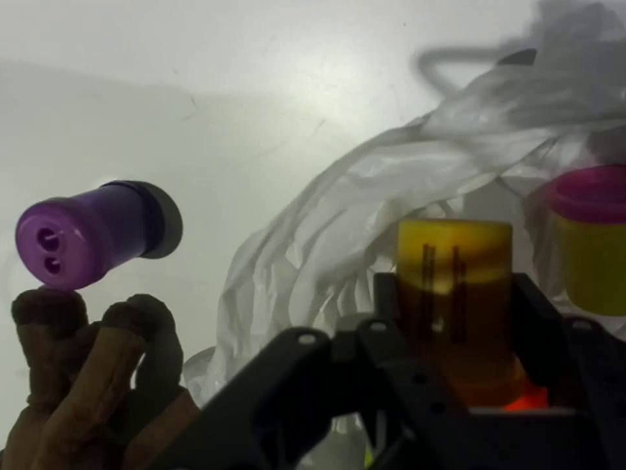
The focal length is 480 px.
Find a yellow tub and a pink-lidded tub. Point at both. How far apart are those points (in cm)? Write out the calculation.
Yellow tub: pixel (453, 251), depth ~ 15.6 cm
Pink-lidded tub: pixel (617, 257), depth ~ 19.4 cm
Offset across the image ~ 7.3 cm
Depth offset = 19.4 - 15.6 = 3.8 cm
Distance = sqrt(offset across the image**2 + depth offset**2) = sqrt(7.3**2 + 3.8**2) = 8.2 cm
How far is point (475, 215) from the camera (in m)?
0.238
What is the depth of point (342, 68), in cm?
23.4
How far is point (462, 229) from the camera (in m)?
0.157
